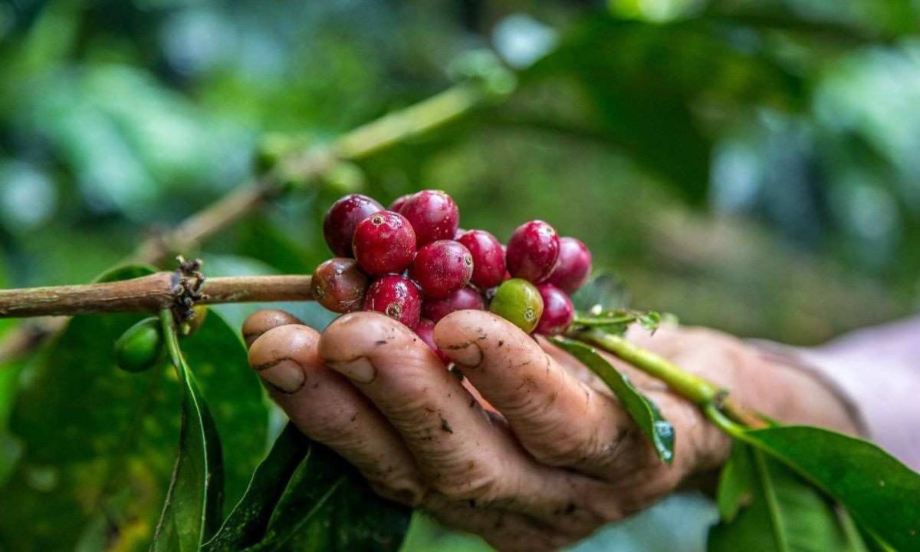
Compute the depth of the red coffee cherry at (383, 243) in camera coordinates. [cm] It's roughly 27.4 centimeters from the lens.
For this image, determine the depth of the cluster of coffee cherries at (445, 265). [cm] Approximately 27.7 centimeters.
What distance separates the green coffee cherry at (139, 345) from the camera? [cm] Depth: 28.0 centimeters.
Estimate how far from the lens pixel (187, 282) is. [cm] It's roughly 28.3 centimeters from the lens.
